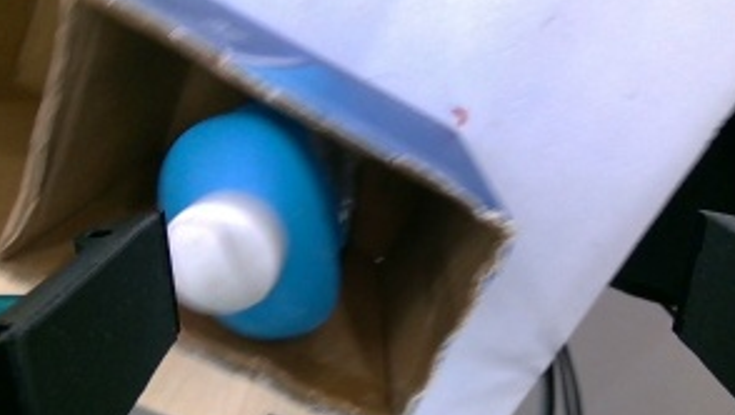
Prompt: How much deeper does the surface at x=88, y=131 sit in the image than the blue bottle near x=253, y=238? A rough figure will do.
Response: 2 inches

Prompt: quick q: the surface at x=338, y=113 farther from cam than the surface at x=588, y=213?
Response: no

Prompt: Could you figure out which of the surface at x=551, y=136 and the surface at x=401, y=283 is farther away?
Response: the surface at x=551, y=136

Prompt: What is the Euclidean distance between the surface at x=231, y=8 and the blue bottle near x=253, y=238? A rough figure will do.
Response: 8 inches

